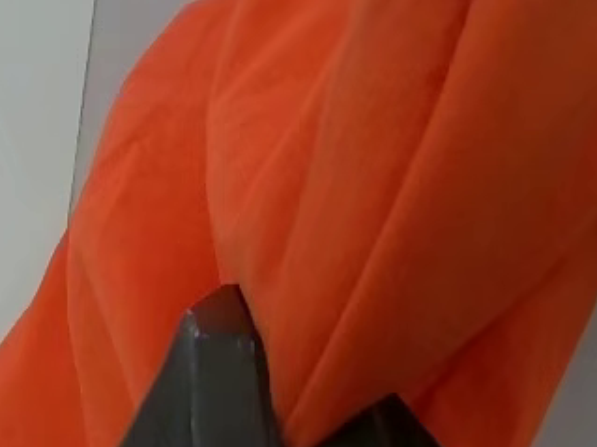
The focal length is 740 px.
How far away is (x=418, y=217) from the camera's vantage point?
0.211 feet

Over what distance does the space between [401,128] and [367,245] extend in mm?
10

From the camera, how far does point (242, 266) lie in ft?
0.27

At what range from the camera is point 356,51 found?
70mm

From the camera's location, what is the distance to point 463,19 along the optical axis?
2.64 inches

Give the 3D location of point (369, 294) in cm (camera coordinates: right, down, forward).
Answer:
(0.6, 0.6, 6.5)

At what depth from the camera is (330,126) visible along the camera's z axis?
7.1 centimetres

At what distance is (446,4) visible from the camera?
67 mm

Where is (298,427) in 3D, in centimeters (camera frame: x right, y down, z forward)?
(0.0, 1.8, 6.5)

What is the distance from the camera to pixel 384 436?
0.213 ft

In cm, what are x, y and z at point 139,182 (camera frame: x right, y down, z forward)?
(-2.7, -0.7, 12.6)

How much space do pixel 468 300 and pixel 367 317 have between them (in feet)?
0.04

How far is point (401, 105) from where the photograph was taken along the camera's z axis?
6.6 centimetres

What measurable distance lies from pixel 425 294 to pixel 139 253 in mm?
62

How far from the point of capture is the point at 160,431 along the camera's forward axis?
6.3 centimetres
